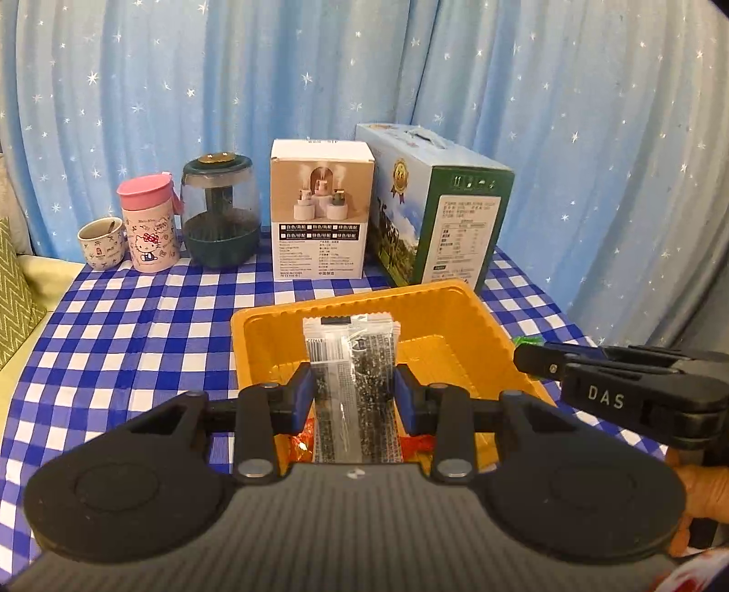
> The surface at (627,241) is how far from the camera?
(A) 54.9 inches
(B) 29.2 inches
B
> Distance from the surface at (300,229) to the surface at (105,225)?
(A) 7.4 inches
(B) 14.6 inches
B
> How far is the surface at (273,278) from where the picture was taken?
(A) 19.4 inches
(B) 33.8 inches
A
